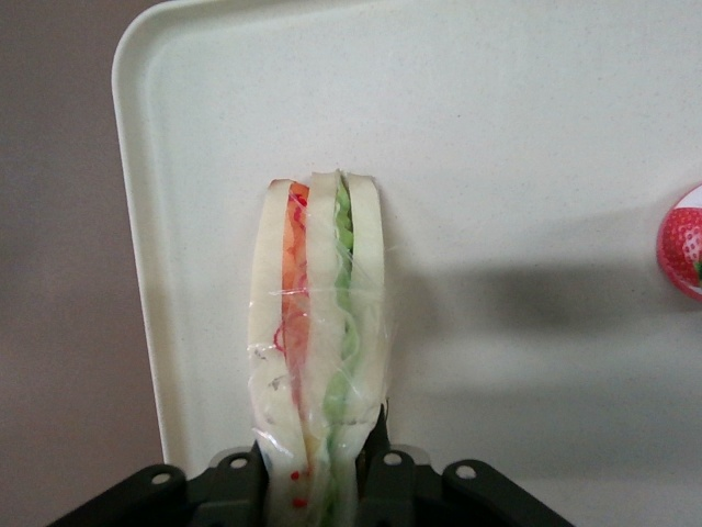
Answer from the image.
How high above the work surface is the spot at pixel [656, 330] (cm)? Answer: about 0.0cm
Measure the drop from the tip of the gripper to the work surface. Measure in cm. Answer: about 4.3cm
